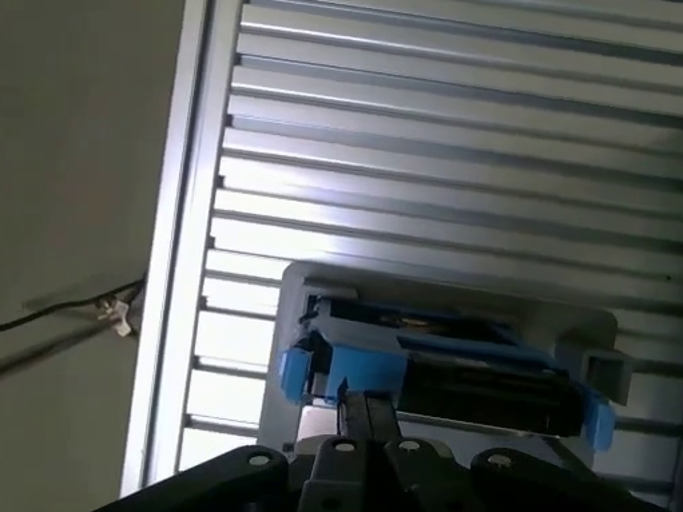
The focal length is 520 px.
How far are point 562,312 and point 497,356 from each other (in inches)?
5.58

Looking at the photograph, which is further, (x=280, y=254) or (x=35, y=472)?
(x=35, y=472)

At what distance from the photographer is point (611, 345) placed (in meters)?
0.339

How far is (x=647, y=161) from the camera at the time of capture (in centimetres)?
33.9

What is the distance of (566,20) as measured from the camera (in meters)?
0.334

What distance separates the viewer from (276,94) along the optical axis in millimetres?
337

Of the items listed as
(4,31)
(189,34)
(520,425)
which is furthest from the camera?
(4,31)

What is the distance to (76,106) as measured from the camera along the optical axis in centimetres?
110.5

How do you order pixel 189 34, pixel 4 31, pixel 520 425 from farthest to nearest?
pixel 4 31 > pixel 189 34 > pixel 520 425

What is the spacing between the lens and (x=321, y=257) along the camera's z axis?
1.116ft

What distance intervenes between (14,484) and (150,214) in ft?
2.242

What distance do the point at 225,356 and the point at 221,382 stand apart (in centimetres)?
1.8

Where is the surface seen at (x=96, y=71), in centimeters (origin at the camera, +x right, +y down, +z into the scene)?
(-52.8, -39.8, 110.2)

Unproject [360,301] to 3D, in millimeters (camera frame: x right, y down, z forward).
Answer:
(12, 28, 329)

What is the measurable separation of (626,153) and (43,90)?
3.828 ft

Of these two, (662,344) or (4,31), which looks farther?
(4,31)

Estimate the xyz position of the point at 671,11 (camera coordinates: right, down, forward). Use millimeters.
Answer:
(211, -156, 335)

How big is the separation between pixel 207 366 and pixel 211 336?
0.021m

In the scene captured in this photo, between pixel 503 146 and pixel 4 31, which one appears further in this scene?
pixel 4 31

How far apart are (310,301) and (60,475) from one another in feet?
3.745

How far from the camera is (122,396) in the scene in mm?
1132

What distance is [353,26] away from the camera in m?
0.334

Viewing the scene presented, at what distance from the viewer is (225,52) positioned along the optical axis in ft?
1.094
